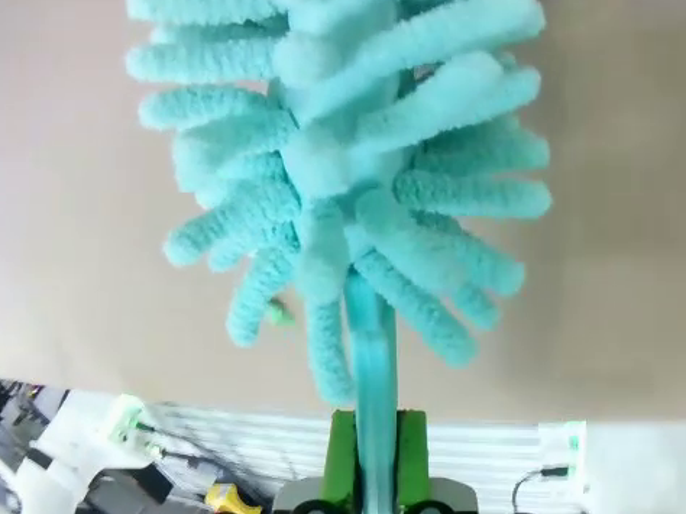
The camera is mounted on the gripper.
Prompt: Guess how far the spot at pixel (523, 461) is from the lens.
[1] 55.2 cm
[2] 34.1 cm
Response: [1] 55.2 cm

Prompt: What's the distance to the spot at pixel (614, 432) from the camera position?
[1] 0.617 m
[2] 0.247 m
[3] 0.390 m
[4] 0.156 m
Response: [3] 0.390 m

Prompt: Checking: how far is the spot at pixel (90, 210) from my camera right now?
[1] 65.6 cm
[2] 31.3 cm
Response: [2] 31.3 cm

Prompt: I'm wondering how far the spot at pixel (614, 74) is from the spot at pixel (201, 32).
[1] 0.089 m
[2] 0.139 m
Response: [2] 0.139 m

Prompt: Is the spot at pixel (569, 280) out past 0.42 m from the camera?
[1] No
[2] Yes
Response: [1] No

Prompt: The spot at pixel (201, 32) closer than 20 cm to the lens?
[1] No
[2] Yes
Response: [2] Yes

